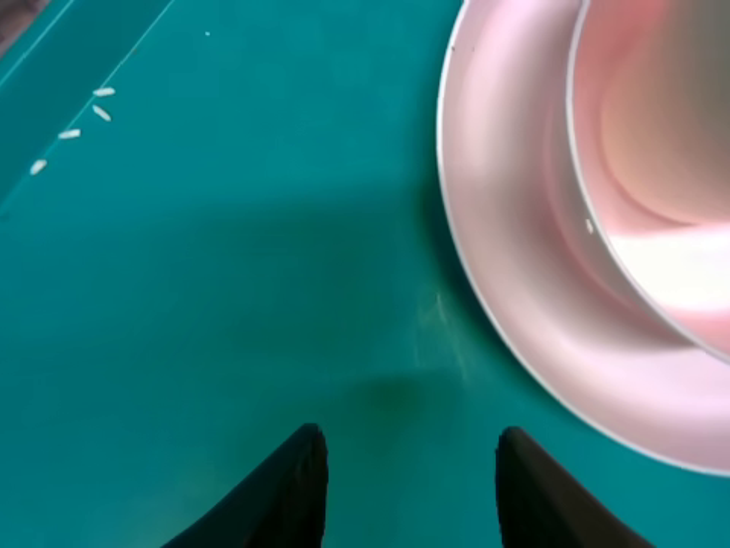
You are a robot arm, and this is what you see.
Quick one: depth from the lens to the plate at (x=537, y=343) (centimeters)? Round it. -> Maybe 14 cm.
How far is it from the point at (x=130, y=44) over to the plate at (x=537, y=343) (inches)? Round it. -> I'd say 6 in.
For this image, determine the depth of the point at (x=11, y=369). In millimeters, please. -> 151 mm, roughly.
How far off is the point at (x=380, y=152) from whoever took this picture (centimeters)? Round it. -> I'd estimate 15 cm.
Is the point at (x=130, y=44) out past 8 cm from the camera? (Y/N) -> Y
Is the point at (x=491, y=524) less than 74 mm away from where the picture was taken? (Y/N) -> N
